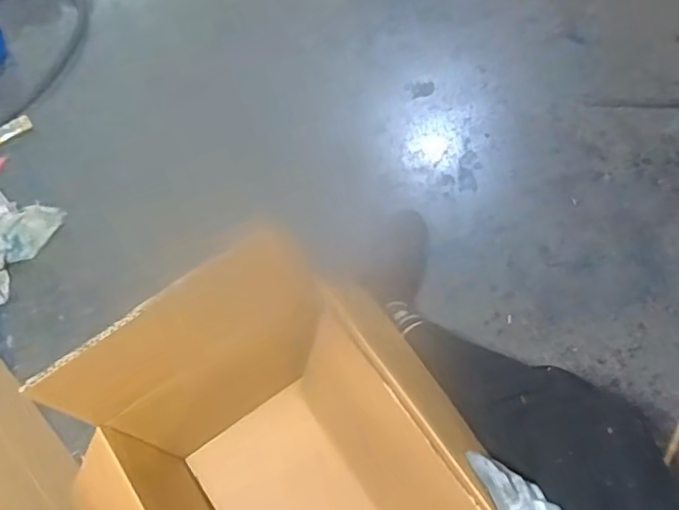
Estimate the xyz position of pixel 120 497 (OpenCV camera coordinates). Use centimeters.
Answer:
(-21.6, 24.4, 59.9)

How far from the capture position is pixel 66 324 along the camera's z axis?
3.221 ft

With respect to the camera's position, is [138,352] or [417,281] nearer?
[138,352]

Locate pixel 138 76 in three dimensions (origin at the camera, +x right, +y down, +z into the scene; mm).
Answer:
(-409, -365, 1267)

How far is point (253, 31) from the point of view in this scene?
1.262 meters

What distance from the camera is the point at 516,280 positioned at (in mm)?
936

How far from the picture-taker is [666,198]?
38.57 inches

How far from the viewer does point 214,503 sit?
793 mm

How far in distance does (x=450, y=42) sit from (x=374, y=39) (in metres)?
0.159

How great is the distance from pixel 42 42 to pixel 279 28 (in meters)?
0.515

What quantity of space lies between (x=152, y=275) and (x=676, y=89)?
0.990 metres

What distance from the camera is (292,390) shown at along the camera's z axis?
32.90 inches

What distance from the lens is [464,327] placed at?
930 mm

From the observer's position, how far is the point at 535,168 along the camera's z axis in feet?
3.432

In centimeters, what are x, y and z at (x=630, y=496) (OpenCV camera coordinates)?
(26.9, 22.3, 51.2)

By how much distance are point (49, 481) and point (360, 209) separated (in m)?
0.603

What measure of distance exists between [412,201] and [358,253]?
13.6 cm

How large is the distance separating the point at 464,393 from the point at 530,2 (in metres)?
0.916

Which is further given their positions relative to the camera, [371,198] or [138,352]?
[371,198]

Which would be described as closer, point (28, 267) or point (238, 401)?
point (238, 401)

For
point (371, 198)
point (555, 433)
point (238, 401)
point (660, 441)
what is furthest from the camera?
point (371, 198)

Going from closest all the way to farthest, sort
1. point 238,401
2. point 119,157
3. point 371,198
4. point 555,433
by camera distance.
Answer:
1. point 555,433
2. point 238,401
3. point 371,198
4. point 119,157

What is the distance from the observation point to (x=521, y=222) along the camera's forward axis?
98.9cm
